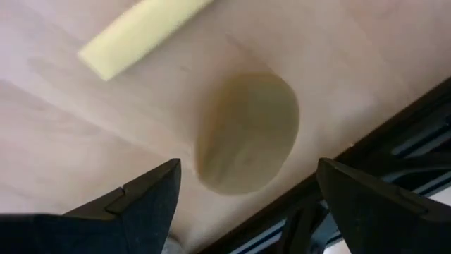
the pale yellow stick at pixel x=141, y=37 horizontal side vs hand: left
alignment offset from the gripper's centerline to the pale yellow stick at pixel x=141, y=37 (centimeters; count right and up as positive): [-5, 6]
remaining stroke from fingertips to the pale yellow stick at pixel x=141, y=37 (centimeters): 2
